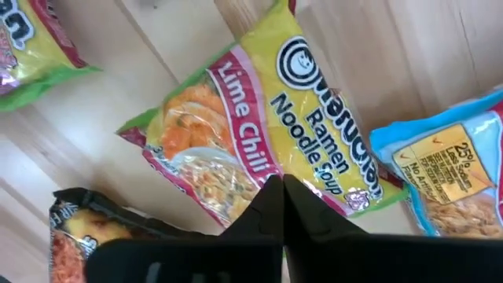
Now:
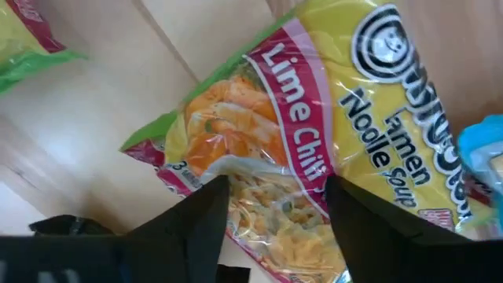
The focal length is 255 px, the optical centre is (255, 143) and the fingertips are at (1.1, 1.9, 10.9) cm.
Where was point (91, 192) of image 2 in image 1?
[100, 172]
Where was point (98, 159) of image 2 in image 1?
[105, 146]
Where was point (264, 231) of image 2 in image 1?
[224, 201]
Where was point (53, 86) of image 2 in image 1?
[77, 90]
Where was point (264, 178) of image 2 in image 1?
[219, 163]
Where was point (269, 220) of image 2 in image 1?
[227, 195]
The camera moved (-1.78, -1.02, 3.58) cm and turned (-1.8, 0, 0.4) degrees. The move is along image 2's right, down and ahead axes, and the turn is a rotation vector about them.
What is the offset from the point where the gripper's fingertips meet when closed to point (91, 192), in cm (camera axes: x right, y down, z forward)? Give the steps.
Match in image 1: (100, 172)
Lens distortion: small
With the camera's turn undone = (100, 172) rotated by (1.8, 0, -0.4) degrees = (101, 165)
Disparity in y = 165 - 192 = -27 px
Pixels from centre = 165 - 143 = 22 px
Depth = (focal length * move down - pixels from centre * move ahead) / disparity = (255 * (-1.02) - 22 * 3.58) / (-27) = (-260.1 - 78.76) / (-27) = -338.86 / (-27) = 12.6 cm
Right of the camera = (x - centre x) * depth / focal length = (91 - 255) * 12.6 / 255 = -8.1 cm
Down from the camera = (y - centre y) * depth / focal length = (192 - 143) * 12.6 / 255 = 2.4 cm
From the fingertips = (right, down, depth) - fingertips = (-8.1, 2.4, 12.6) - (1.1, 1.9, 10.9) = (-9.2, 0.5, 1.7) cm
Would the fingertips close on that exact spot? no
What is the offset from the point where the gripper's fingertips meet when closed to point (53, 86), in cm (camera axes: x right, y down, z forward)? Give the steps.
Match in image 1: (77, 90)
Lens distortion: small
With the camera's turn undone = (77, 90) rotated by (1.8, 0, -0.4) degrees = (75, 83)
Disparity in x = 75 - 53 = 22 px
Pixels from centre = 75 - 255 = -180 px
Depth = (focal length * move right - pixels from centre * move ahead) / disparity = (255 * (-1.78) - (-180) * 3.58) / 22 = (-453.9 - (-644.4)) / 22 = 190.5 / 22 = 8.7 cm
Right of the camera ≈ -7.0 cm
Down from the camera ≈ -2.0 cm
From the fingertips = (right, down, depth) - fingertips = (-7.0, -2.0, 8.7) - (1.1, 1.9, 10.9) = (-8.1, -3.9, -2.2) cm
Would the fingertips close on that exact spot? no
